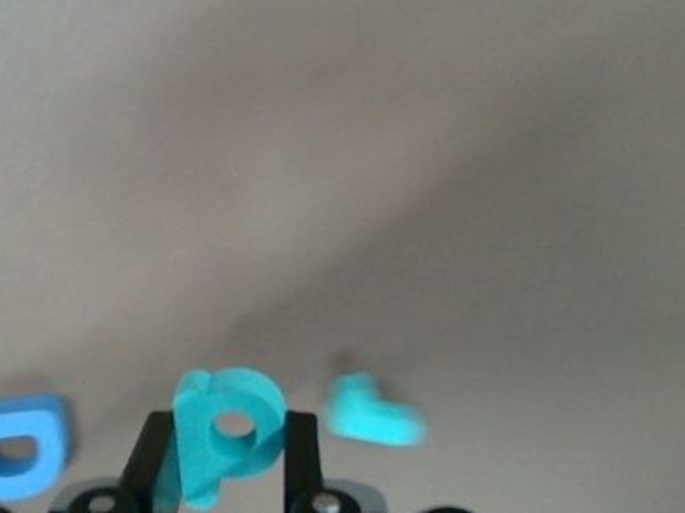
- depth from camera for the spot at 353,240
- 19.2cm
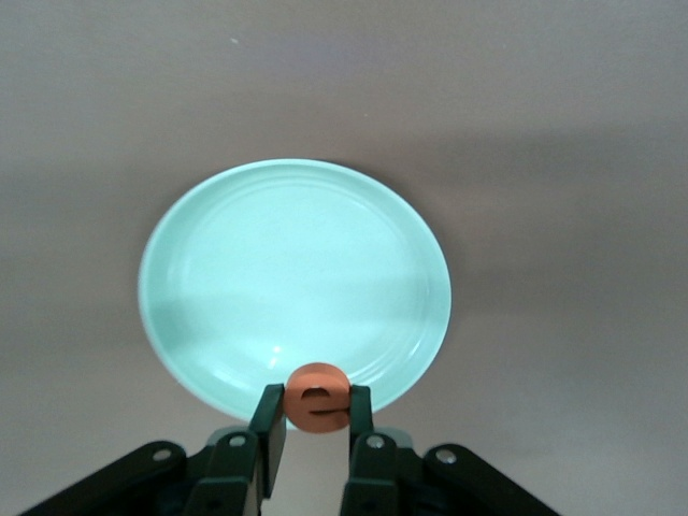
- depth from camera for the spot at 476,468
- 10.4cm
